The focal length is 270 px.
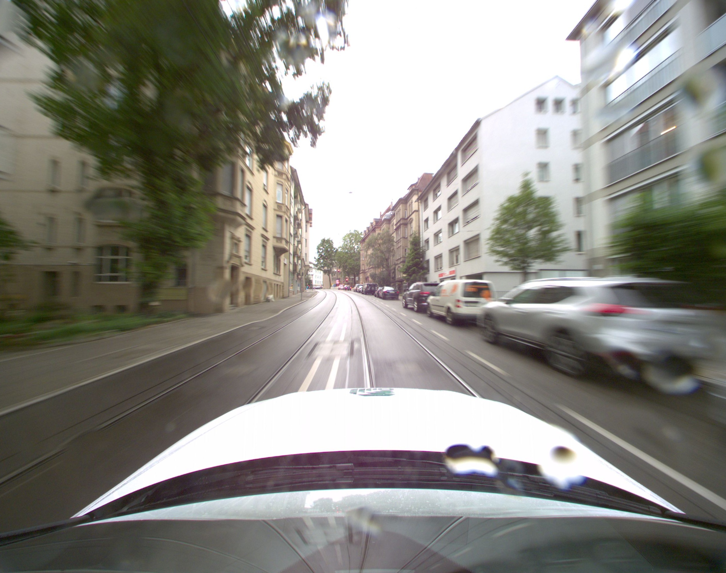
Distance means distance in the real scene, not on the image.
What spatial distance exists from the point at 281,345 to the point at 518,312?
6025 mm

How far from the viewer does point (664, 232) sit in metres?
6.82

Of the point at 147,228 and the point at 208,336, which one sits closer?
the point at 208,336

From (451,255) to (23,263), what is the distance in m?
32.4

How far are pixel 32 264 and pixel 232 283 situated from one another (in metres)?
10.8

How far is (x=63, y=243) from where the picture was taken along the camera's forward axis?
52.6ft

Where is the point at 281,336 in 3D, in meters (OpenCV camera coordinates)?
(-2.85, 1.67, 8.97)

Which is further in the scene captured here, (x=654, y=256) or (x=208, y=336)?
(x=208, y=336)

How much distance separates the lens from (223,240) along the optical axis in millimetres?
16669

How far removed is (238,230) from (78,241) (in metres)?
8.79

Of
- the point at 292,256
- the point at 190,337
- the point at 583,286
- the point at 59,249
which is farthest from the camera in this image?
the point at 292,256

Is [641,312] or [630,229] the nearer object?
[641,312]

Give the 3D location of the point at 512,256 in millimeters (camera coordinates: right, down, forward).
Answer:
(7260, -1407, 13632)

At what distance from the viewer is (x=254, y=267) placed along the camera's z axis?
21690mm

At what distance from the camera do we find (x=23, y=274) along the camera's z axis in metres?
15.7

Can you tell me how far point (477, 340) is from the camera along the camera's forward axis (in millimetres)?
7746

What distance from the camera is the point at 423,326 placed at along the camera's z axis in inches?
408

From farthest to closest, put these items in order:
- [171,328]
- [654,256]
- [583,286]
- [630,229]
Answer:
[171,328] > [630,229] > [654,256] > [583,286]

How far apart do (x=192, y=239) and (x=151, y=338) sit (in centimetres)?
479

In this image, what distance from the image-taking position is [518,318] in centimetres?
610

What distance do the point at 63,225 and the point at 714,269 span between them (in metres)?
28.7

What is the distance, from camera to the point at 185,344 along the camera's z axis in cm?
768

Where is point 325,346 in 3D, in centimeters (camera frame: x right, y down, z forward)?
(-111, 160, 713)
